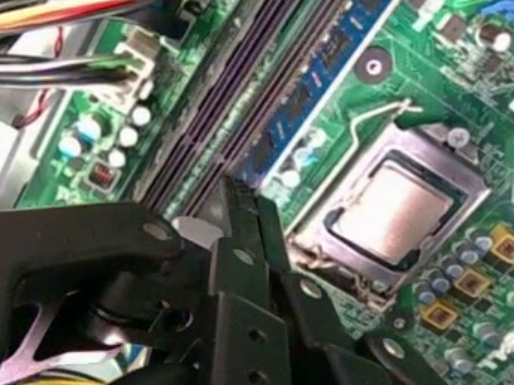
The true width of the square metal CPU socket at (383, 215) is 6.0 cm.
